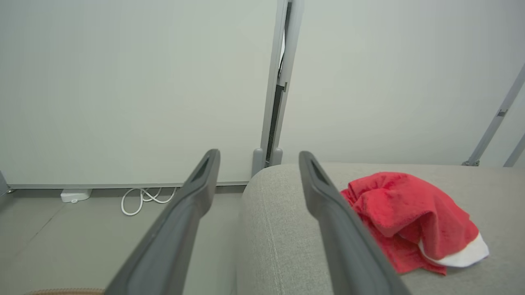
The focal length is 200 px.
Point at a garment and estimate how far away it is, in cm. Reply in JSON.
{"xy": [402, 212], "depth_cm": 22.3}
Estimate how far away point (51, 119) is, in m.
0.613
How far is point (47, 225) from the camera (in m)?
0.647
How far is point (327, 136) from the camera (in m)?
0.819
